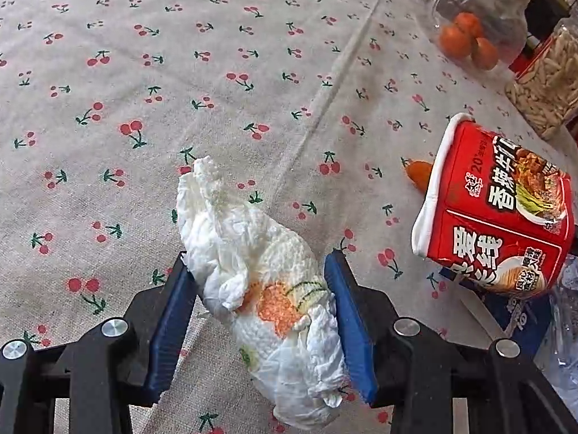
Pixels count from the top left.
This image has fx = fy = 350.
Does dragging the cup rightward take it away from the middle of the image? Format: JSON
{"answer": "yes"}
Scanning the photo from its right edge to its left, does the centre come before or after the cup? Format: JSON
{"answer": "after"}
